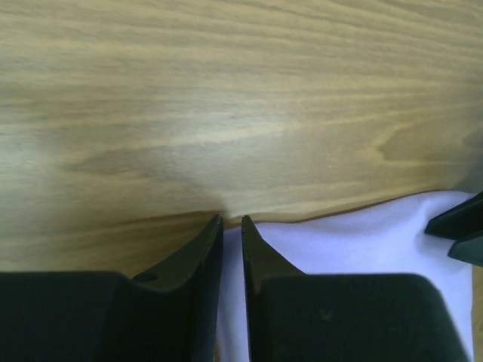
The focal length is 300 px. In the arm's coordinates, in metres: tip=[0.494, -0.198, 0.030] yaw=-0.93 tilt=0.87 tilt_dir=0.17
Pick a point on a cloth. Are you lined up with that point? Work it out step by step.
Cloth: pixel (381, 237)
Where the gripper would land, going straight down: (223, 218)
Offset right in the image ≈ 0.116 m
Offset up in the image ≈ -0.025 m
Image right, in the arm's axes = (cos(yaw), sin(yaw)) = (cos(-0.93), sin(-0.93)) = (0.598, -0.802)
Image up, in the arm's axes = (-sin(yaw), cos(yaw)) = (0.802, 0.598)
Move = offset right × image right + offset up × image up = 0.116 × (0.598, -0.802) + (-0.025) × (0.802, 0.598) = (0.049, -0.108) m
Goal = tip + move = (0.494, -0.198) + (0.049, -0.108) = (0.543, -0.306) m
Length of the move = √(0.049² + (-0.108)²) = 0.119 m
Lined up (within 0.02 m)? 0.119 ≥ 0.02, so no
